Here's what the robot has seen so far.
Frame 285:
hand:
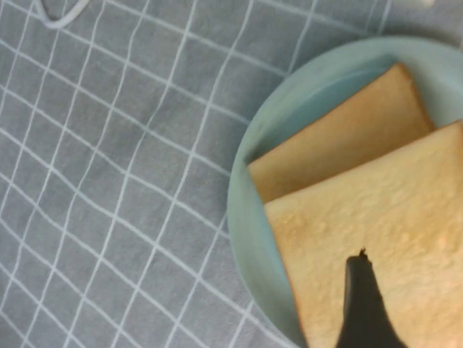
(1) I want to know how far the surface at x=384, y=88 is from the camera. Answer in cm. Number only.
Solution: 22.9
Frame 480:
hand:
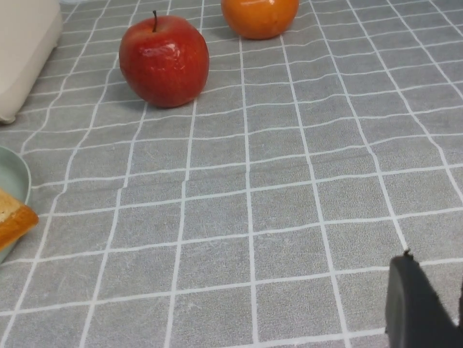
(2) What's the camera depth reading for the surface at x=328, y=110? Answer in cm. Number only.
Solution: 39.1
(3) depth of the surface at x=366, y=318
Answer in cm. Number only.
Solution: 23.4
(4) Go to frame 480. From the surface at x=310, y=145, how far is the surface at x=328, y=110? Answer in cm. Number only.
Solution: 5.3
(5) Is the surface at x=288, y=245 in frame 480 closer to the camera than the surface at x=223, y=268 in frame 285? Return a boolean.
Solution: True
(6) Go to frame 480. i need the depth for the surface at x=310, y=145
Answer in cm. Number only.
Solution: 35.8
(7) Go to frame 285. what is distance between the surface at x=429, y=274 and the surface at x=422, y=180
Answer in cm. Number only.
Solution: 4.5
